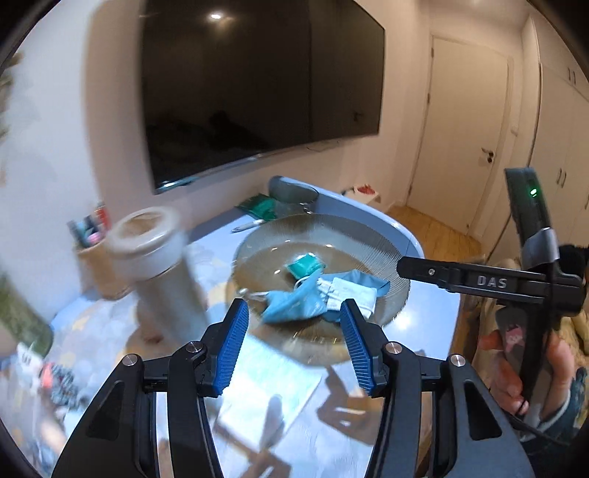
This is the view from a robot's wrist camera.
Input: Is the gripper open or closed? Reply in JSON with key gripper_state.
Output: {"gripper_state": "open"}
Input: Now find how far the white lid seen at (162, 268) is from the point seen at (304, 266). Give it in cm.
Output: The distance is about 25.8 centimeters.
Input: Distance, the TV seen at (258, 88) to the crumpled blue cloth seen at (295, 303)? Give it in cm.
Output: Estimated: 39.3 centimeters.
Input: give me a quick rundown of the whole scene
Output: A light-colored table holds a round see-through dish with a blue item, a white item and a small teal packet in it, plus a pale canister and a cup of pens to the left. A big dark screen hangs on the wall behind, with a white door and cabinets farther back. On the right, a hand holds a black device marked DAS.
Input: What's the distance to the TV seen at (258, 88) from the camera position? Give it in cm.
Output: 36.0 centimeters, roughly.
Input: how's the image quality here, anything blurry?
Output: Indoor lighting is bright enough, but the left edge of the frame looks soft and blurry.
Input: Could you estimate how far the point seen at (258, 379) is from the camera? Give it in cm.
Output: Around 19.4 centimeters.
